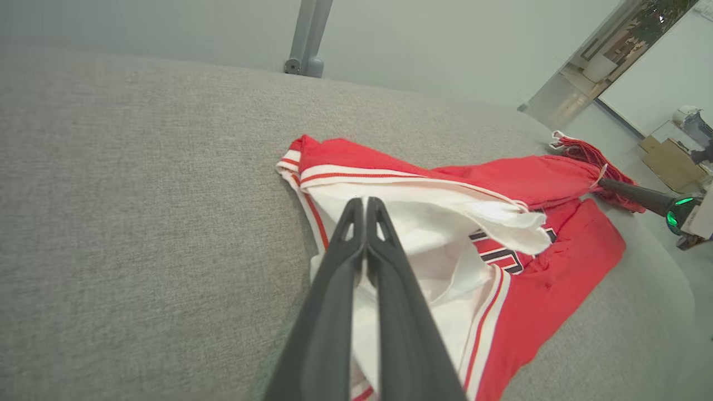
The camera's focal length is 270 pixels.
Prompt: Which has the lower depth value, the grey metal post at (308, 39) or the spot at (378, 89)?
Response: the spot at (378, 89)

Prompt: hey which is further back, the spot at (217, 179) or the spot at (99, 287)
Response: the spot at (217, 179)

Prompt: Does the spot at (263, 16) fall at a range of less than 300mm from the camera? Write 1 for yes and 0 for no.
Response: 0

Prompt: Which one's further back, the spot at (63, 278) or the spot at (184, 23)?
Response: the spot at (184, 23)

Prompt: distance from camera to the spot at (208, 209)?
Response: 169mm

